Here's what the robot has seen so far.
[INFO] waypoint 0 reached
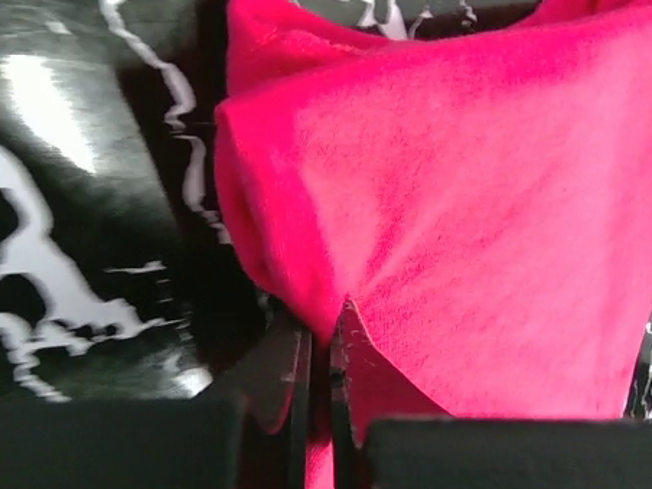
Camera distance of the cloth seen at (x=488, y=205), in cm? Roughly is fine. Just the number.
18

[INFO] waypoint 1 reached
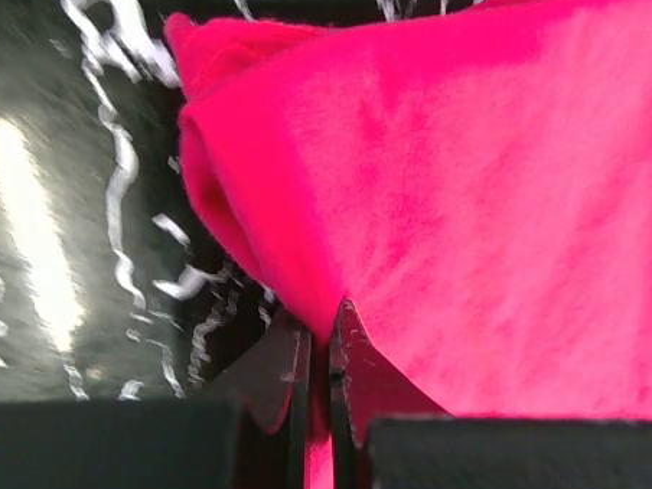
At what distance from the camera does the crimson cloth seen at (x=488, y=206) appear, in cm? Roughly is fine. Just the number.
19

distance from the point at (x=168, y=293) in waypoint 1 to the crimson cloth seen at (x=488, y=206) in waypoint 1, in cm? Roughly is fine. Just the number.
12

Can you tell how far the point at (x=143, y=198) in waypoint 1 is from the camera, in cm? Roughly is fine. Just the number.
18

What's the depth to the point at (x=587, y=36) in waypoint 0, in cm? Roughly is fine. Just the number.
18

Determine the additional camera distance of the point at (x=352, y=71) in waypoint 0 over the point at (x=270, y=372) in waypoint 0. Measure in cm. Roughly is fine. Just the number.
4

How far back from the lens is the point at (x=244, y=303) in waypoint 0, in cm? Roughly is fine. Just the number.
14

